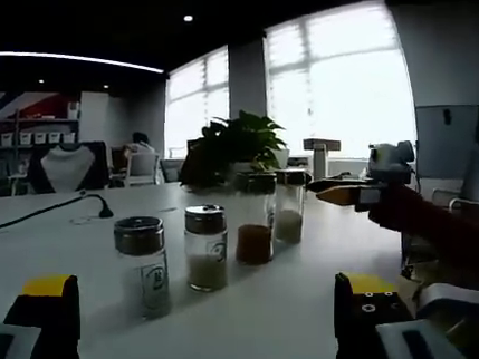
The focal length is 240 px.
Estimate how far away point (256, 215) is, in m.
0.297
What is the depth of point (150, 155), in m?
2.706
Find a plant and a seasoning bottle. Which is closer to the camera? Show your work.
Plant: pixel (247, 137), depth ≈ 98.6 cm
Seasoning bottle: pixel (207, 234), depth ≈ 23.0 cm
Comparison: 23.0 < 98.6
Closer to the camera: seasoning bottle
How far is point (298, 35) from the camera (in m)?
2.314
